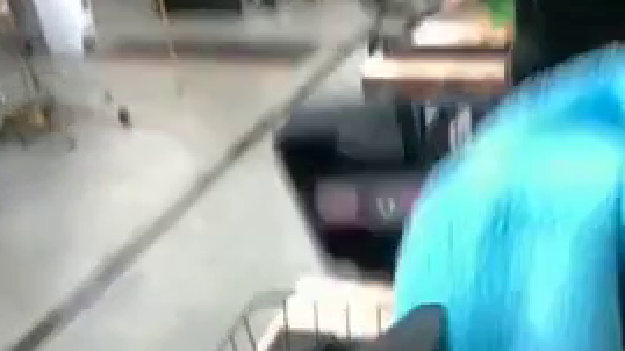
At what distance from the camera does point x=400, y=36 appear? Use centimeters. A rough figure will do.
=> around 190 centimeters
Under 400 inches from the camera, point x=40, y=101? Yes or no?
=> yes
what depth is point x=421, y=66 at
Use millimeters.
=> around 1701 millimeters
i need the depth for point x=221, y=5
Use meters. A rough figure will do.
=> around 5.79 meters
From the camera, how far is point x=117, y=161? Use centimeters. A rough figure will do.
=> around 373 centimeters
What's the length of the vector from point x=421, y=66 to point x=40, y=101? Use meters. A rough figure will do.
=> around 3.17 meters
